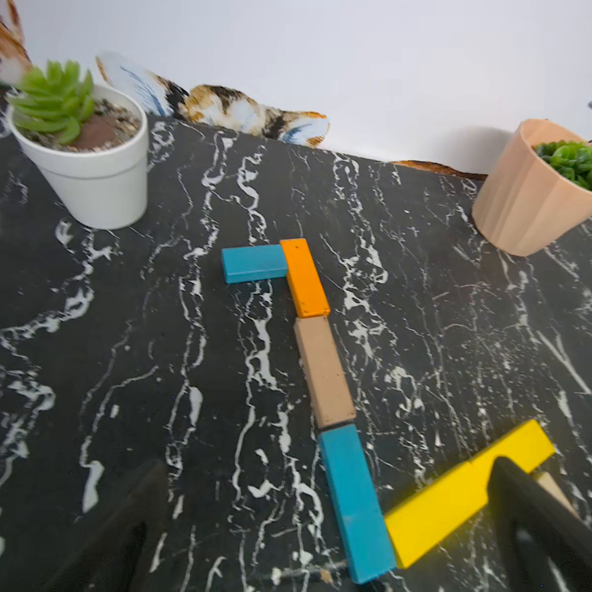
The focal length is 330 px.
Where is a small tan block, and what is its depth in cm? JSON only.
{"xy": [334, 408], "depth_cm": 26.8}
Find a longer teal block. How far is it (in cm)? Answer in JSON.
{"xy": [370, 553], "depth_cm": 22.1}
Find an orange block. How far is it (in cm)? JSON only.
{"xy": [311, 303], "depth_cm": 31.7}
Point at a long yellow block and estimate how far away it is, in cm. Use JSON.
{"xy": [439, 508], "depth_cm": 24.7}
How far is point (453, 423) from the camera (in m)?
0.306
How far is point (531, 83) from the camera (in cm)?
46.5
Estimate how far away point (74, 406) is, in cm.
23.3
